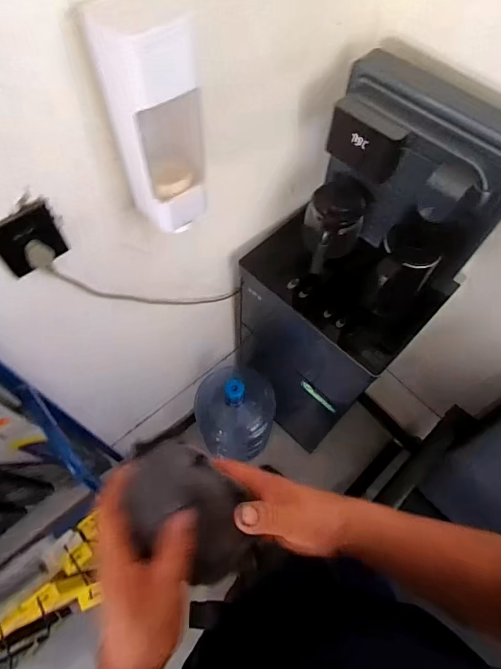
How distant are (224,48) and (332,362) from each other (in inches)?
29.25

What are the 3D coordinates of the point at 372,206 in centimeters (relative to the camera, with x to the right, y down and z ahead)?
(26.8, -28.1, 86.8)

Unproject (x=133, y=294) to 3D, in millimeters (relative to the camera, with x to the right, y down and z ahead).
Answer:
(-219, -74, 739)

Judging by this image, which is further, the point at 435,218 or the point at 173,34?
the point at 435,218

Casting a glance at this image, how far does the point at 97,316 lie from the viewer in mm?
854

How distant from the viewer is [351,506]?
37.2cm

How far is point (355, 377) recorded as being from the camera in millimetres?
1036

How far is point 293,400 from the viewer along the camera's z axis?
152.4 centimetres

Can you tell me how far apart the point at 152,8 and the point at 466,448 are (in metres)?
1.089

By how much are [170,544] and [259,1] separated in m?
0.658

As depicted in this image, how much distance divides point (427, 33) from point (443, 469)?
975mm

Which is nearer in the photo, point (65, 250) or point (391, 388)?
point (65, 250)

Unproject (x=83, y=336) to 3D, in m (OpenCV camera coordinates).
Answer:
(-0.358, 0.005, 0.847)

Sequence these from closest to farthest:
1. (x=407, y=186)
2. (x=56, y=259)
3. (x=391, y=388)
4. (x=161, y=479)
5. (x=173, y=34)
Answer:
(x=161, y=479) → (x=173, y=34) → (x=56, y=259) → (x=407, y=186) → (x=391, y=388)

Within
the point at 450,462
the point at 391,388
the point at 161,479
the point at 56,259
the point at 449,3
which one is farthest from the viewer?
the point at 391,388

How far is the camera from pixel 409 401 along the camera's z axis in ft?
4.408

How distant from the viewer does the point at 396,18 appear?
688 millimetres

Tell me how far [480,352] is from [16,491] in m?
1.192

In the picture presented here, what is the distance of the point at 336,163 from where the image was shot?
0.853 m

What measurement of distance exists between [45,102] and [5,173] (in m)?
0.101

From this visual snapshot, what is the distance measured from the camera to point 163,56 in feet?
1.306

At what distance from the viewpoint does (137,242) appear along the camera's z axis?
657mm

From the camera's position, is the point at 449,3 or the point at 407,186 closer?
the point at 449,3
